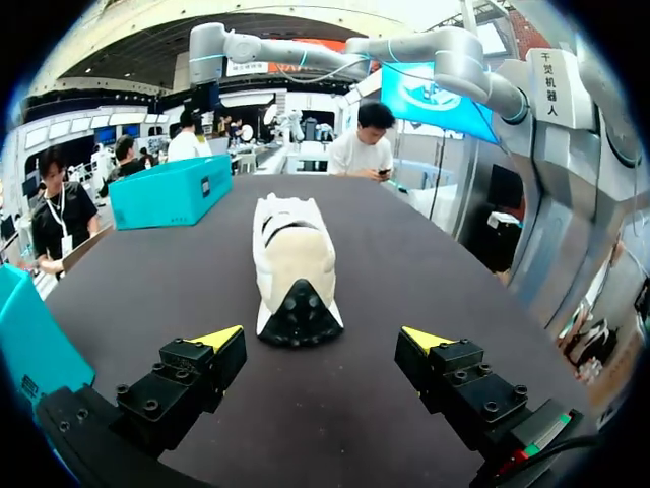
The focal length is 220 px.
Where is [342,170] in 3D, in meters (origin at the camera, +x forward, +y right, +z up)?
(1.433, 0.139, 0.551)

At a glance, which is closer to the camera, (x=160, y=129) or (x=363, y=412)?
(x=363, y=412)

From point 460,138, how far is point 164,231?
362.4 centimetres

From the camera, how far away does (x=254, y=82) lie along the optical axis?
541.3cm

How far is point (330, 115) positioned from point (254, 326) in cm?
775.9

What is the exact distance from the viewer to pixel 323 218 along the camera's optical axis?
530 millimetres

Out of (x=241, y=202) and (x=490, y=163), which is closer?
(x=241, y=202)

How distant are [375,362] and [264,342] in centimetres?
11.8

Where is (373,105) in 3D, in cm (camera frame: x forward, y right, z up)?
(101.5, 29.0, 82.8)

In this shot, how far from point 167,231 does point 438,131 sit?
420.9cm

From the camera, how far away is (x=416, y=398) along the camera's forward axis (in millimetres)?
153

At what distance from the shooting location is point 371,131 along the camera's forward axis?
3.671 feet

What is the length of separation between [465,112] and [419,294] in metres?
1.695

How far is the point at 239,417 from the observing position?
0.131 metres

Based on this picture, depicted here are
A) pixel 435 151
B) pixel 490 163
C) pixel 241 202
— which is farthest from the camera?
pixel 435 151

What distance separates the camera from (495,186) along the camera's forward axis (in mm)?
1409

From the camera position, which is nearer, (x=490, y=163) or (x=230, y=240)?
(x=230, y=240)

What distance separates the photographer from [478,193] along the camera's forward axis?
4.909 ft

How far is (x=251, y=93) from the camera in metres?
5.593

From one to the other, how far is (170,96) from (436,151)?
843.3 cm

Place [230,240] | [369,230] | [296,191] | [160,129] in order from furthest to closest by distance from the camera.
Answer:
[160,129] → [296,191] → [369,230] → [230,240]

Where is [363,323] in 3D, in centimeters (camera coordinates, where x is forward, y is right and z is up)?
(24.1, 4.8, -8.8)

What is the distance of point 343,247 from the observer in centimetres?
40.2
